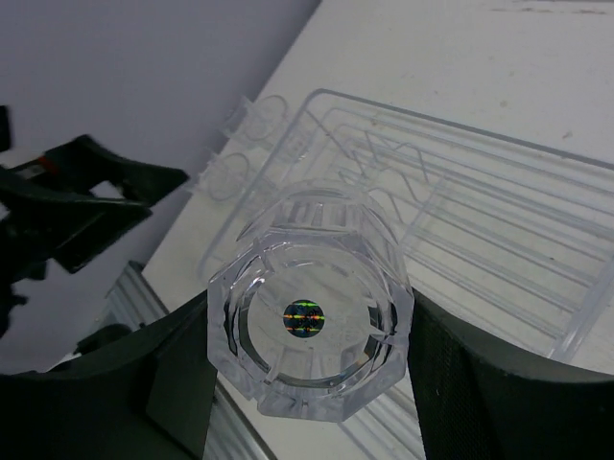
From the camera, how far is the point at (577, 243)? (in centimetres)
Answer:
About 38.2 cm.
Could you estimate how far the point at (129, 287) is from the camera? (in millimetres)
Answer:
About 764 mm.
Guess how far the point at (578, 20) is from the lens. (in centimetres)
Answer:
About 46.5 cm.
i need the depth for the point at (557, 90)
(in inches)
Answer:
About 17.6 in.
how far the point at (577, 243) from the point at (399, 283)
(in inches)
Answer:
About 14.4 in.
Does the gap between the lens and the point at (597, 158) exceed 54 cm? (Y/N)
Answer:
N.
